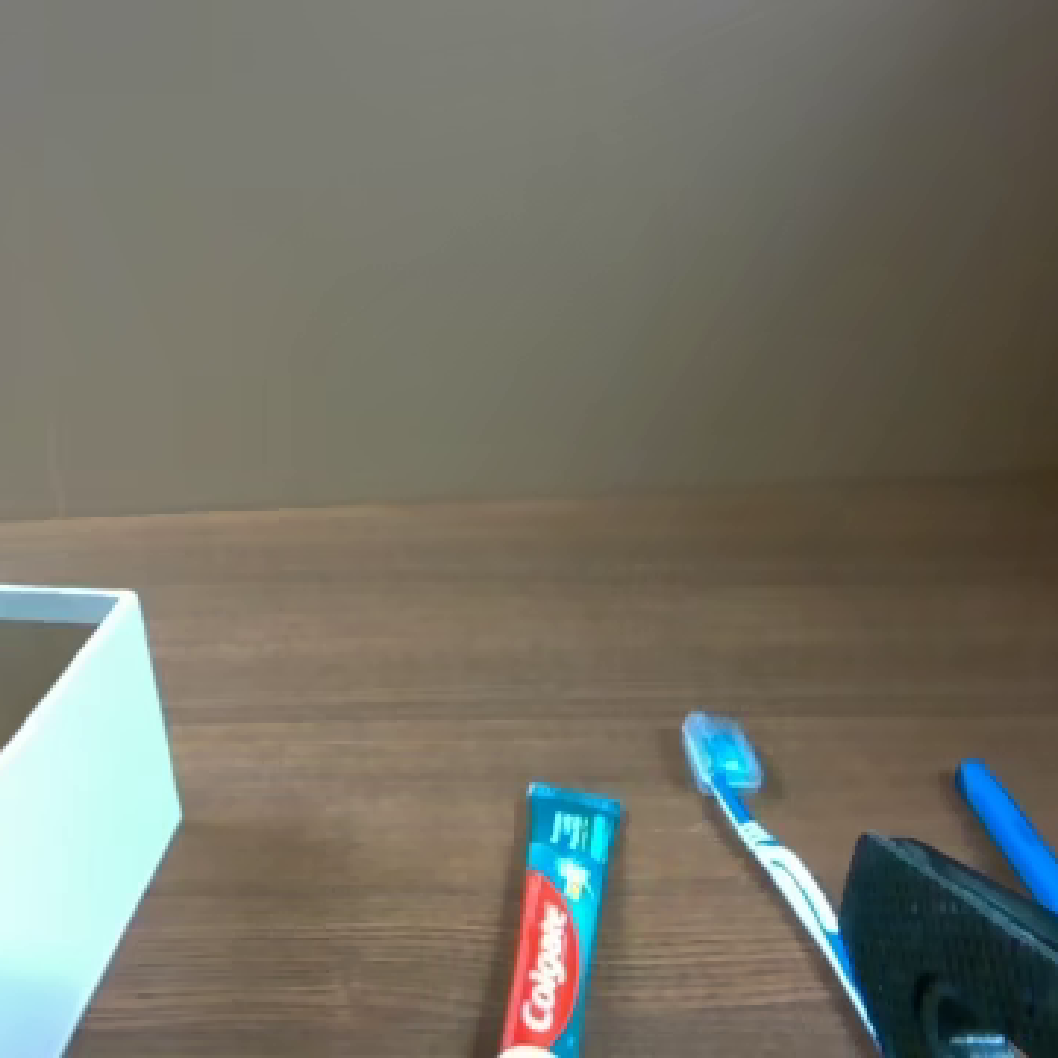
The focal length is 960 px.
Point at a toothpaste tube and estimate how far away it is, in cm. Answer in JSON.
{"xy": [574, 818], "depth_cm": 34.8}
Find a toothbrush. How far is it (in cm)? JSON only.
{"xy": [724, 762], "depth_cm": 37.2}
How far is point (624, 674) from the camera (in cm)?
44.6
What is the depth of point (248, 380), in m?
0.594
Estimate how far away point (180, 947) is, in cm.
31.5
